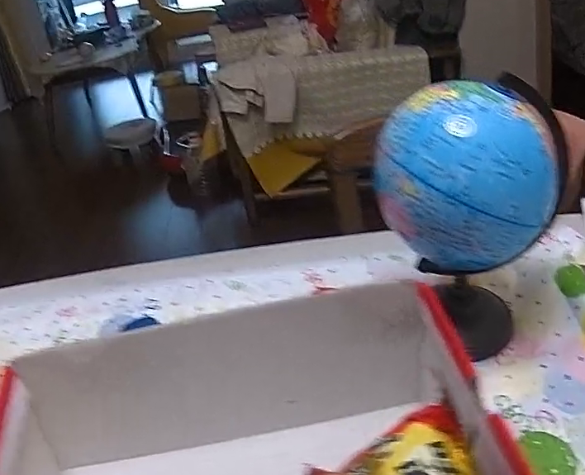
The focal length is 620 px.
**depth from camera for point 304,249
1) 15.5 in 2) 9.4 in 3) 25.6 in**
3

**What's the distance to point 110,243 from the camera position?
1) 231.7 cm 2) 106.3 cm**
1

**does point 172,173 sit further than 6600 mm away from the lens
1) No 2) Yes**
1

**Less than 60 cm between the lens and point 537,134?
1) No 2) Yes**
2

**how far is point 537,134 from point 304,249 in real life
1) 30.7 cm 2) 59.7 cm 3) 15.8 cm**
1

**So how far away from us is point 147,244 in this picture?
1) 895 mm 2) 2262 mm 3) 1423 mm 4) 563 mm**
2

